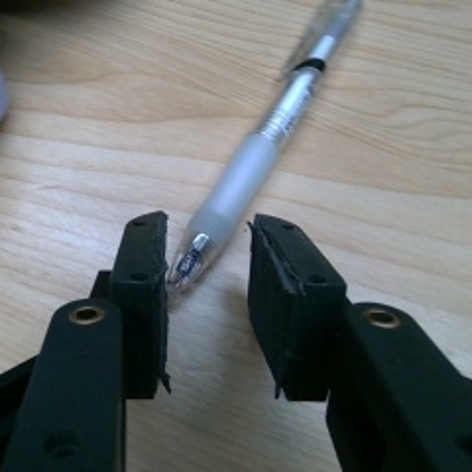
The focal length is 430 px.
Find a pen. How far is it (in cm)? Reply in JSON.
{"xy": [213, 221], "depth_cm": 11.8}
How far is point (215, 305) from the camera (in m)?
0.112
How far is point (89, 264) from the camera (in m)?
0.116
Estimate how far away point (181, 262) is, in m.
0.113
